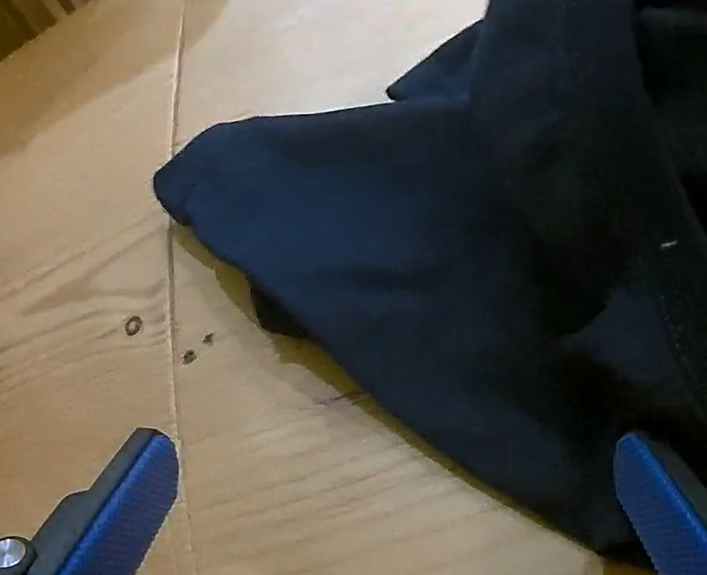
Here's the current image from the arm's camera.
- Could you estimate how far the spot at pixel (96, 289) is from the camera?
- ~21.9 cm
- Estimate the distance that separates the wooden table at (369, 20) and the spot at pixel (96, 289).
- ~17.9 cm
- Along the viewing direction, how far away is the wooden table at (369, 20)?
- ~25.3 cm
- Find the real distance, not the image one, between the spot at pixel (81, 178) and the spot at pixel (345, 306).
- ~18.5 cm
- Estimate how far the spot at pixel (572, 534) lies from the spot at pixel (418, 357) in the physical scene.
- ~6.3 cm
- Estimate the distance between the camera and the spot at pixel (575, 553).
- ~12.1 cm
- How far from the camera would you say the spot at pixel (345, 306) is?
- ~16.1 cm
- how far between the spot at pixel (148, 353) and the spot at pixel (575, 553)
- ~15.5 cm
